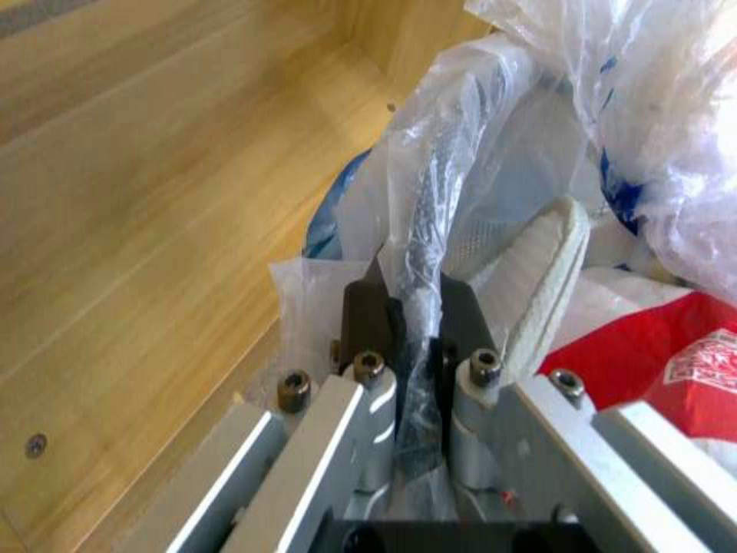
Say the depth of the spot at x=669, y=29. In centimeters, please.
About 11.8 cm

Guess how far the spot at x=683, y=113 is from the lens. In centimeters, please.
About 11.7 cm

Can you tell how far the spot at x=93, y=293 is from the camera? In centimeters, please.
About 34.5 cm

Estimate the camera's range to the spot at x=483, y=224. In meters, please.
About 0.155 m

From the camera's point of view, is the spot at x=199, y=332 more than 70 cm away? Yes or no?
No

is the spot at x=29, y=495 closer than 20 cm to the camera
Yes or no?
No

